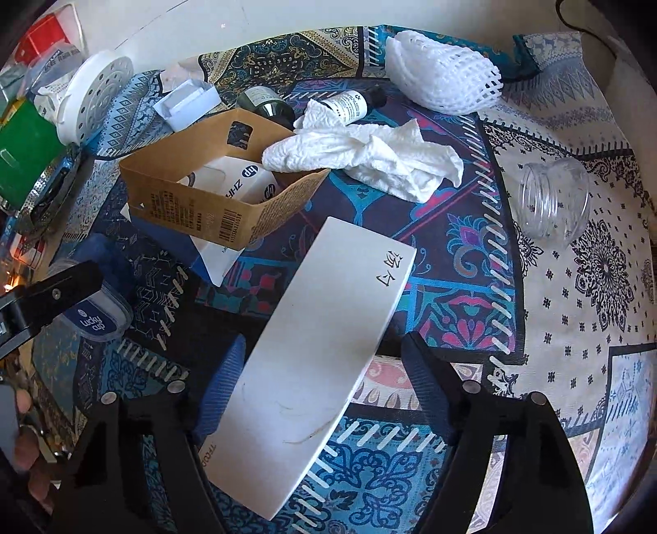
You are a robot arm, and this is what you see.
6 centimeters — is the crumpled white tissue closer than that to the camera? True or false? False
Check if the small white-labelled bottle at (349, 104) is closer to camera than the point at (320, 332). True or false? False
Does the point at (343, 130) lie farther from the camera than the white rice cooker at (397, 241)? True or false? No white rice cooker in view, so I can't say.
how far away is the point at (224, 222) from the brown carton at (213, 197)
Answer in a sentence. The distance is about 1.4 centimeters.
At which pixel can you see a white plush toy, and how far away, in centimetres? I can't see the white plush toy here.
long white box visible? True or false? True
